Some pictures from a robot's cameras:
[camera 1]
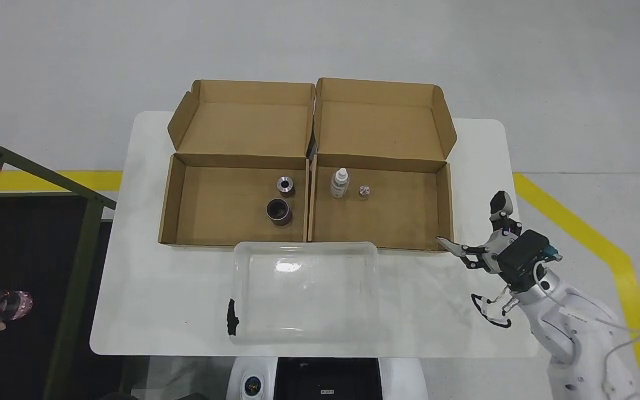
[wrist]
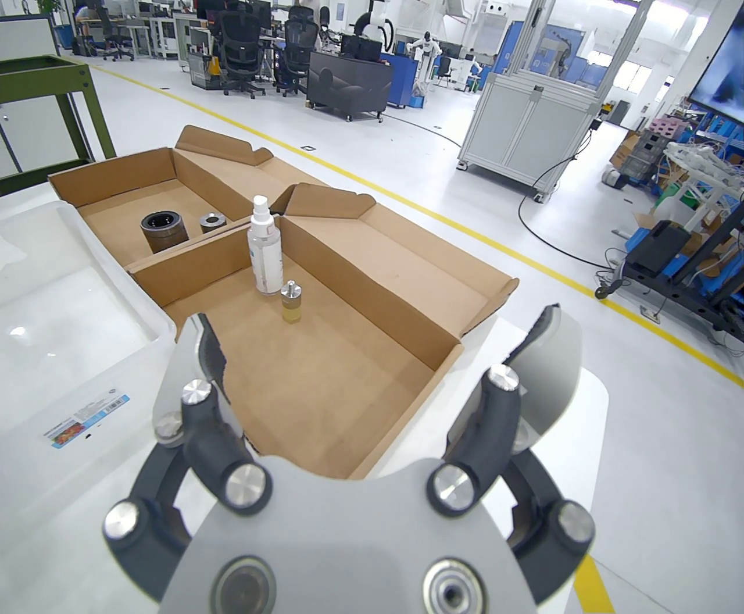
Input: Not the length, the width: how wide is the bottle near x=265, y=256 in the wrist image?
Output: 4.2 centimeters.
